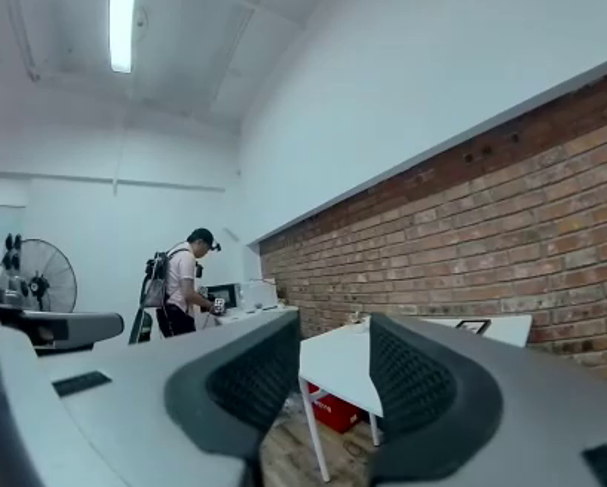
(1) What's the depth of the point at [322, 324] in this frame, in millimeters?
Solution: 1589 mm, roughly.
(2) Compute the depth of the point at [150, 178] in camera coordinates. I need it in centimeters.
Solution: It's 223.8 cm away.
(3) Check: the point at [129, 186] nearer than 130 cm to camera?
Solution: nope
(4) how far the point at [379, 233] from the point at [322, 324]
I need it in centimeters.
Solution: I'd say 83.2 cm.
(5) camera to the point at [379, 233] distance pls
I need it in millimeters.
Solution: I'd say 1110 mm.
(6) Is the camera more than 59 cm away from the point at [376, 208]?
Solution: yep
